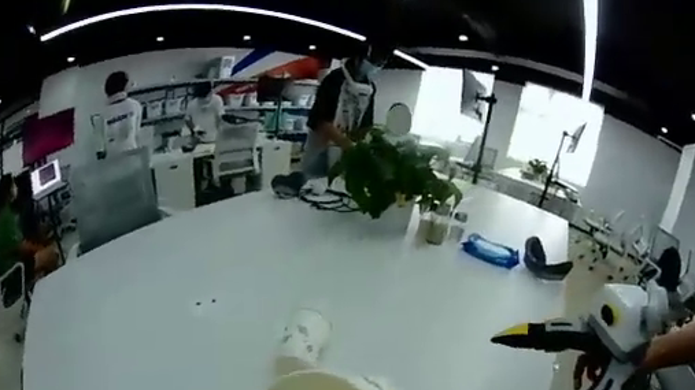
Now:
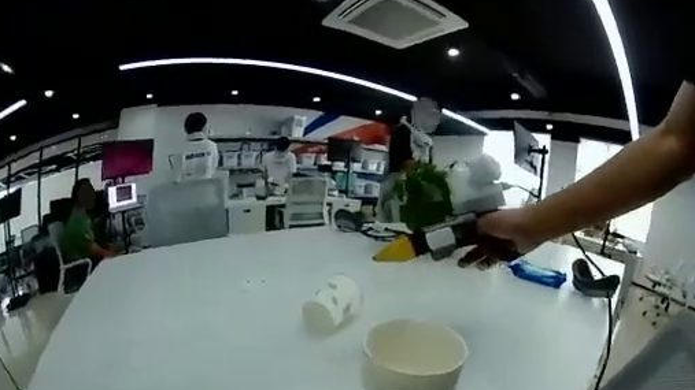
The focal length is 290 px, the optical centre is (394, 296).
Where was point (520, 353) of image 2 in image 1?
[486, 369]
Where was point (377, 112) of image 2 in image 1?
[311, 48]
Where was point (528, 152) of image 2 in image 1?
[475, 100]
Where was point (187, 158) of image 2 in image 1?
[108, 123]
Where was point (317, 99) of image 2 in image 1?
[247, 37]
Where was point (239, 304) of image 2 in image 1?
[199, 340]
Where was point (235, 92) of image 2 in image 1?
[160, 38]
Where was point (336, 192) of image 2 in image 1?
[266, 134]
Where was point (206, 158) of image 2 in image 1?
[129, 119]
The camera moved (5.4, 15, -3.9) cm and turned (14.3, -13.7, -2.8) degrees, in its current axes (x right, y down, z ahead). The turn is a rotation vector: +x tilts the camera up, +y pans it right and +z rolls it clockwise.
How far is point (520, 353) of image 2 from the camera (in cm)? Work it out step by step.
Match in image 1: (486, 369)
Lens distortion: too large to triangulate
Depth ≈ 40.5 cm
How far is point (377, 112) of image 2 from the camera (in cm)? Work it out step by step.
Match in image 1: (311, 48)
Lens distortion: too large to triangulate
Depth ≈ 560.4 cm
